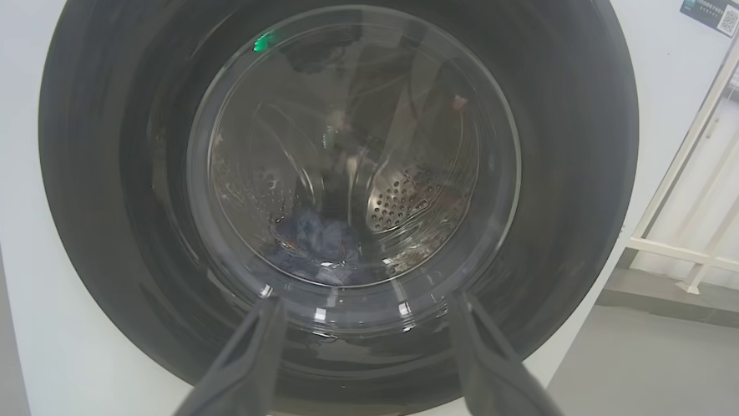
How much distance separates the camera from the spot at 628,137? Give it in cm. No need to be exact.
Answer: 34 centimetres
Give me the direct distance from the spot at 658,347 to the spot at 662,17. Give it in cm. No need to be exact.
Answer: 129 centimetres
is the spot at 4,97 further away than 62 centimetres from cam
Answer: no
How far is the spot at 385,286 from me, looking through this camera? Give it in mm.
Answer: 436 millimetres
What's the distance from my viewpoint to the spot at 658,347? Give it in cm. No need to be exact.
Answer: 124 centimetres
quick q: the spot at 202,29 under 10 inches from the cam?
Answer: no
